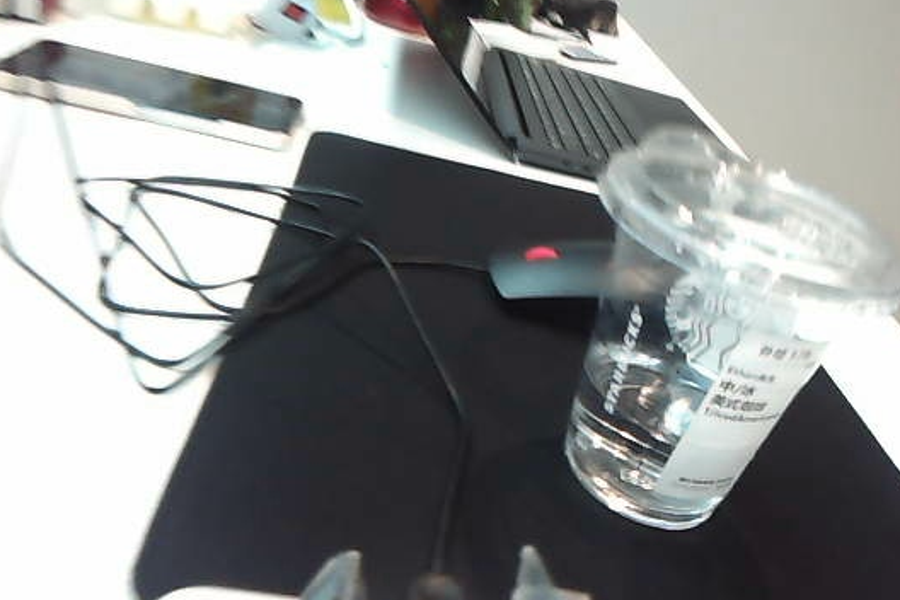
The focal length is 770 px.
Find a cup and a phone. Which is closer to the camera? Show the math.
Cup: pixel (713, 360), depth ≈ 22.1 cm
Phone: pixel (144, 89), depth ≈ 45.2 cm
Compare the depths: 22.1 < 45.2
Answer: cup
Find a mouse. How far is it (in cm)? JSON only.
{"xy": [542, 270], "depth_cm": 36.5}
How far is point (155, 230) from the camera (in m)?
0.341
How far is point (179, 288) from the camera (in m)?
0.309
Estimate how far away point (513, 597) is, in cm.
21.8
